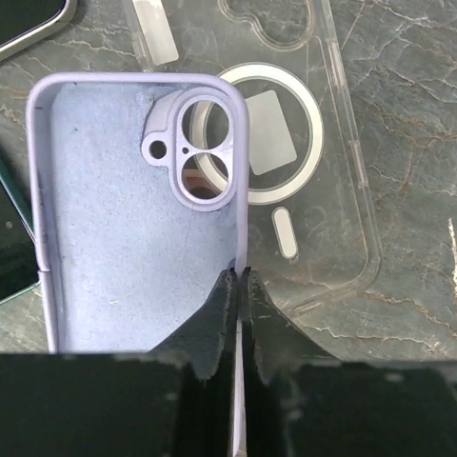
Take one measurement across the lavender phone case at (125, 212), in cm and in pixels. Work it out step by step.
Physical size: about 7.8 cm
Endpoints: (33, 212), (247, 212)
Size in pixels = 247 - 33 = 214 px
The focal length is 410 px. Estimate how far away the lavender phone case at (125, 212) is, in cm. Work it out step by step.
Distance = focal length * physical size / size in pixels = 410 * 7.8 / 214 = 14.9 cm
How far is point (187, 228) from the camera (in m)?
0.157
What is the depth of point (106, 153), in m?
0.148
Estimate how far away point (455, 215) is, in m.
0.184
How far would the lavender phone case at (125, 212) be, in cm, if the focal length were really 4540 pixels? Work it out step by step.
Distance = focal length * physical size / size in pixels = 4540 * 7.8 / 214 = 165.5 cm
